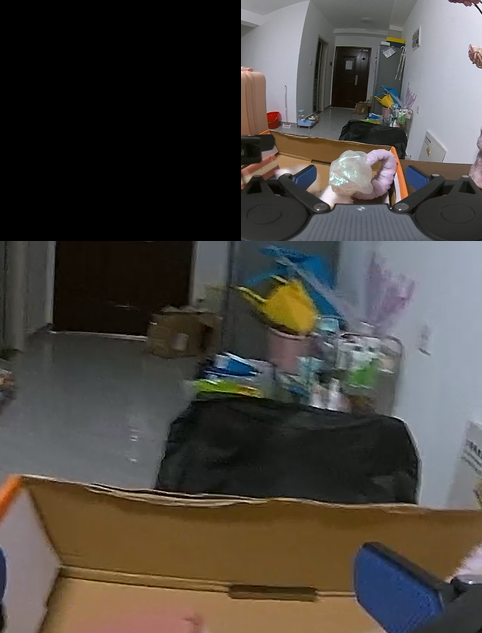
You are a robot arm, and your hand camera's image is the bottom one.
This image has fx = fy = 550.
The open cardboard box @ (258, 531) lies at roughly 12.9 inches from the camera.
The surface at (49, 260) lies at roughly 166.7 inches from the camera.
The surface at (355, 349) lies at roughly 70.4 inches from the camera.
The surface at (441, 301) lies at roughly 61.1 inches from the camera.
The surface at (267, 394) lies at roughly 99.4 inches from the camera.
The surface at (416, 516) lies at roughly 13.1 inches from the camera.
